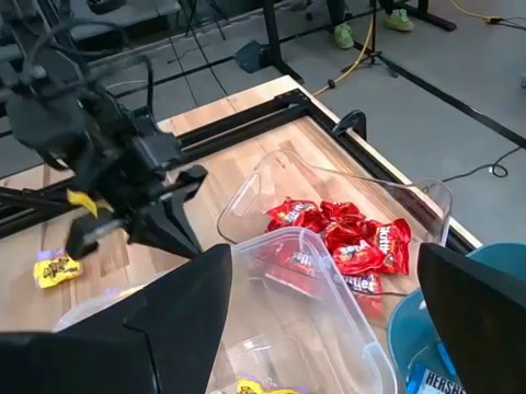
Which side of the fingers is the teal bin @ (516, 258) on, and how far over?
Around 20.5 centimetres to the right.

I'd like the distance from the camera to the teal bin.
34.5 centimetres from the camera.

